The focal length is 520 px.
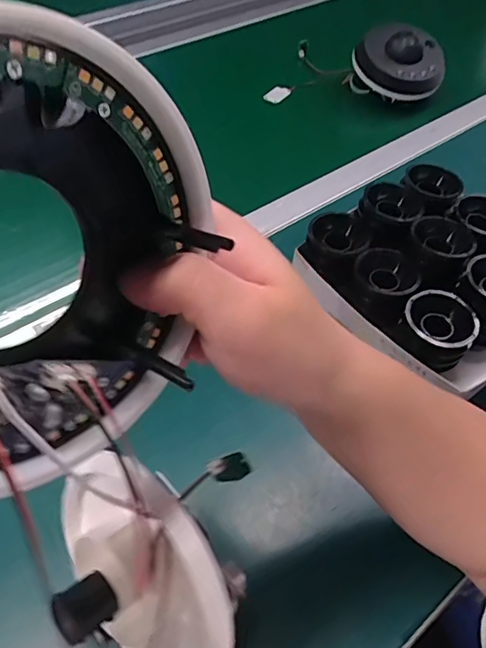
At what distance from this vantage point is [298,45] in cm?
84.1

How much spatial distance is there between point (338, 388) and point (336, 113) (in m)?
0.720

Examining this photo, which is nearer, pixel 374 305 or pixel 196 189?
pixel 196 189

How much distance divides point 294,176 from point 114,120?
2.555 feet

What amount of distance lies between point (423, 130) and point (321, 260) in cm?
35.6

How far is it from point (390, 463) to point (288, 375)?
102mm

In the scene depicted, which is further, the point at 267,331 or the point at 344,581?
the point at 344,581

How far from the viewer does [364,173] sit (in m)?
0.772

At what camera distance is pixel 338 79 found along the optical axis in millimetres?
792

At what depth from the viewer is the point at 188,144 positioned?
0.562 ft

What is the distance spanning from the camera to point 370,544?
378 millimetres

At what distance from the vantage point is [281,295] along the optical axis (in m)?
0.190

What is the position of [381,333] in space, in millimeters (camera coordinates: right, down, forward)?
(118, 8, 443)

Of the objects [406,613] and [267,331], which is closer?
[267,331]

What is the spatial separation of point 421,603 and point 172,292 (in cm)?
30.6

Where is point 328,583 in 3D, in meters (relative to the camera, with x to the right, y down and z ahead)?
(0.063, 0.192, 0.382)

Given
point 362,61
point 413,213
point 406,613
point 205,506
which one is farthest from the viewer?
point 362,61

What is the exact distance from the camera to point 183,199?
18.7cm

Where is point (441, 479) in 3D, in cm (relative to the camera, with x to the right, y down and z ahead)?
(10.6, 8.3, 27.7)

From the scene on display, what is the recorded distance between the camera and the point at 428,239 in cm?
48.4

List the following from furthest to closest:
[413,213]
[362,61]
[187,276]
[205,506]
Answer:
[362,61] → [413,213] → [205,506] → [187,276]

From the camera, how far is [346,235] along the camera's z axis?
493 mm

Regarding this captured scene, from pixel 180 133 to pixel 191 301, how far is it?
56 mm
